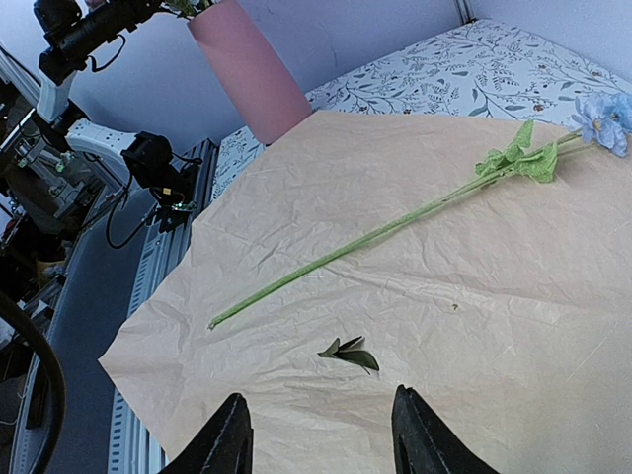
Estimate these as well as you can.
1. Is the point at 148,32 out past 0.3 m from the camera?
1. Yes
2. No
1.
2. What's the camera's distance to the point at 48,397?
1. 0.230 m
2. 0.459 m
2.
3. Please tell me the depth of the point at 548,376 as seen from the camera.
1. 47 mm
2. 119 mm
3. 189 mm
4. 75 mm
3.
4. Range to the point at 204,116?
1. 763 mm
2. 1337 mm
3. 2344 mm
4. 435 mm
1.
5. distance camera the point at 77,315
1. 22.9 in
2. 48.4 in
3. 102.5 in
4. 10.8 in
1.
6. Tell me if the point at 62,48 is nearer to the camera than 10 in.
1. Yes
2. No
2.
